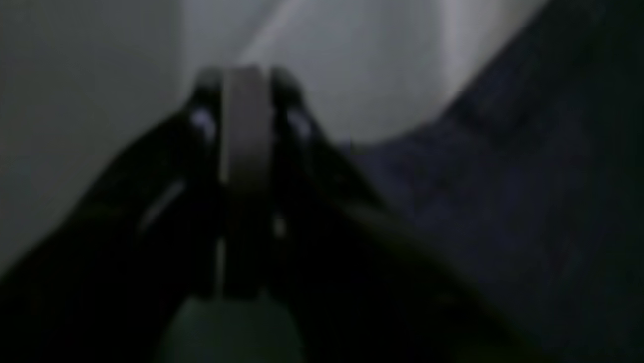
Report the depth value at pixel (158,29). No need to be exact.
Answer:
197 millimetres
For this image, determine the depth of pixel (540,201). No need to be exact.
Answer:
181 millimetres
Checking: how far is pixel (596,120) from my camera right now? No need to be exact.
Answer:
197 millimetres
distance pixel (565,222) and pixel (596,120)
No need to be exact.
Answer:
41 millimetres
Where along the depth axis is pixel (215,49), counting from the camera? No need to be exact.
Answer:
195 millimetres
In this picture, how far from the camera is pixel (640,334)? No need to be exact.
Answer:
175 millimetres
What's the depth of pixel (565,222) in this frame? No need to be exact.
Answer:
180 millimetres
